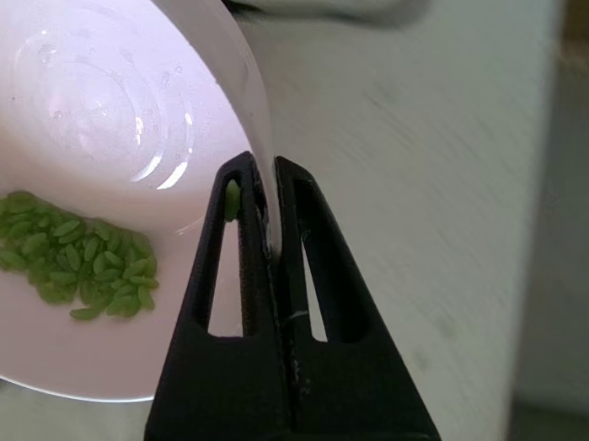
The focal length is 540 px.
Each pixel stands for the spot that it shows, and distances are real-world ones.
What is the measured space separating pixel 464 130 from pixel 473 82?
0.04 metres

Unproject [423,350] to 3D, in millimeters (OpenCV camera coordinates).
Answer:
(88, 91, 400)

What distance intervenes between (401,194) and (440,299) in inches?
3.07

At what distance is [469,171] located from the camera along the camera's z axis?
40.6cm

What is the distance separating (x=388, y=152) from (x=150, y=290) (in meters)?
0.26

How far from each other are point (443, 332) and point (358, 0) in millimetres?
248

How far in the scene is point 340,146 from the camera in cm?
40.6

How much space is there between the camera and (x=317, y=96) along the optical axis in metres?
0.41

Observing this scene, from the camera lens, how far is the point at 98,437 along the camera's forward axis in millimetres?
392

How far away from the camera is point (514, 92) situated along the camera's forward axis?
408mm

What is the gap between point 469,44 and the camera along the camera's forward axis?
408 millimetres

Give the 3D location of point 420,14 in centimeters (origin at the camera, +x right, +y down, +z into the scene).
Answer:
(9.1, -15.1, 40.7)

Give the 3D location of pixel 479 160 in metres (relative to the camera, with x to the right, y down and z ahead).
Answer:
(0.129, -0.043, 0.406)

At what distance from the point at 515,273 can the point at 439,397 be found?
10.1 cm

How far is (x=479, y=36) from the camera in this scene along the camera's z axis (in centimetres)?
40.8

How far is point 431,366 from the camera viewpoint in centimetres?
40.0

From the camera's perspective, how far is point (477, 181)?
0.41m

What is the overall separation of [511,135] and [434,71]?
0.07 metres
